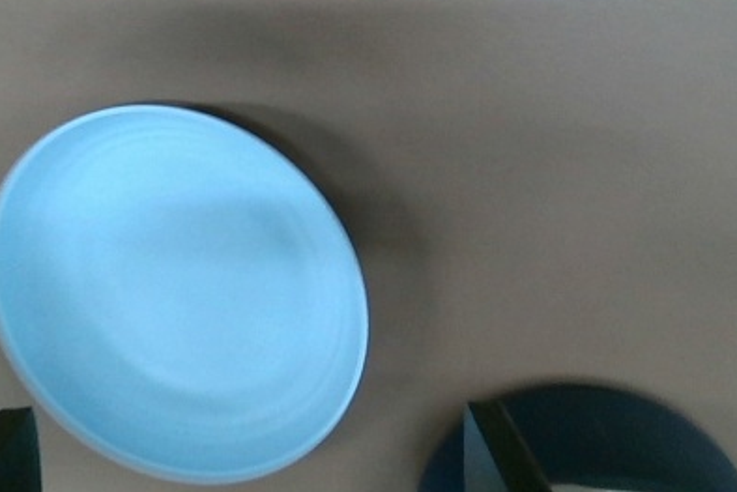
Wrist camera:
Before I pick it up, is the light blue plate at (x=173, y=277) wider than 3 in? yep
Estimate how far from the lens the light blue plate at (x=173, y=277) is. 37.9 cm
